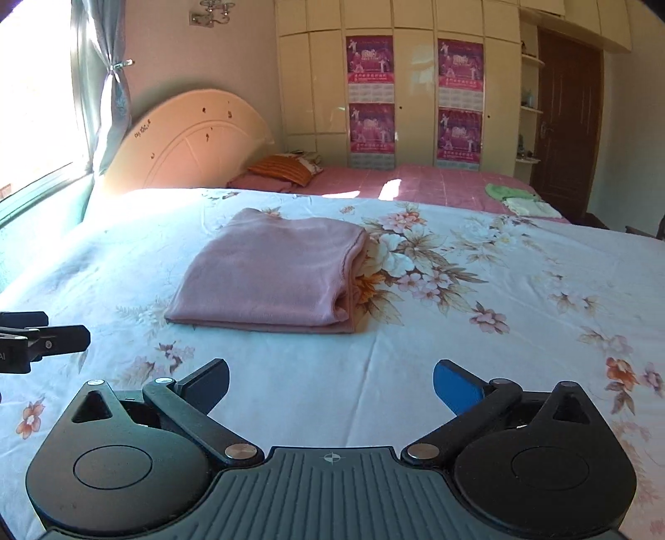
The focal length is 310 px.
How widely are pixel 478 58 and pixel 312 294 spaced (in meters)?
2.696

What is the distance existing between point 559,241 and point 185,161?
1613 millimetres

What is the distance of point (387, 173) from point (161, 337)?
2.010 m

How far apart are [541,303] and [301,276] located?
1.126ft

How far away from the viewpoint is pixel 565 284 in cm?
40.1

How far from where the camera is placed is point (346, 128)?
8.183 ft

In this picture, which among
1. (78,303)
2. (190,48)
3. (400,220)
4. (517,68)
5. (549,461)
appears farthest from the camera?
(517,68)

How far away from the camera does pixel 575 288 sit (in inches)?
15.48

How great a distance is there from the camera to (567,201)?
2.666m

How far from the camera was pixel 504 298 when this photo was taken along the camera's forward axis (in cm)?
38.4

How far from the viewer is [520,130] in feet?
7.837

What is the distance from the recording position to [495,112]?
2.090 m

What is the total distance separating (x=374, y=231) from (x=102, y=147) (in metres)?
1.125

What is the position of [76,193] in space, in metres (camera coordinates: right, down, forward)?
(-1.001, -0.365, 0.862)

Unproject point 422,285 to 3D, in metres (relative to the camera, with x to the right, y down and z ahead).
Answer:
(0.123, -0.002, 0.420)

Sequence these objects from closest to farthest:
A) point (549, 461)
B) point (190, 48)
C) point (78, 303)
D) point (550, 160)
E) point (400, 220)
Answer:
point (549, 461)
point (78, 303)
point (400, 220)
point (190, 48)
point (550, 160)

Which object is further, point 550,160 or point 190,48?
point 550,160

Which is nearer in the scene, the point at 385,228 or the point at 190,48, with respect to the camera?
the point at 385,228

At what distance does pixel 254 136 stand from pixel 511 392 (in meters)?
2.342

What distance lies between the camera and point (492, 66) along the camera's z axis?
6.068 feet

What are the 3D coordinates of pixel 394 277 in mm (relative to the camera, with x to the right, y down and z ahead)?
(87, -14, 439)

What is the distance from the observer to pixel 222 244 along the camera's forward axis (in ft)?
1.541

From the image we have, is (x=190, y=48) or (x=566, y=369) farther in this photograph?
(x=190, y=48)
